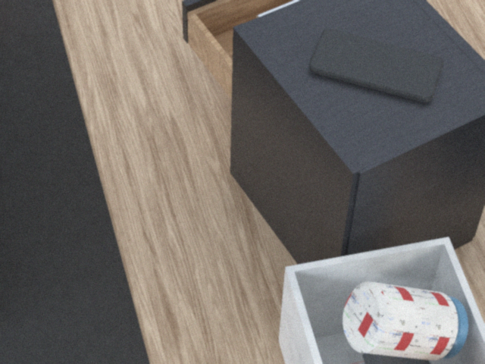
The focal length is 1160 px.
**Depth to the spot at pixel x=25, y=147, please. Use feet.**
8.2 feet.

**What's the camera's distance to the spot at pixel x=340, y=51? Use feet.**
4.5 feet.

**how far past the jar near x=404, y=321 is the spot at pixel x=231, y=14, depth-wise
Use feet.**
1.3 feet.

**For the spot at pixel x=438, y=169 and the spot at pixel x=206, y=17, which is farther from the camera?**
The spot at pixel x=206, y=17.

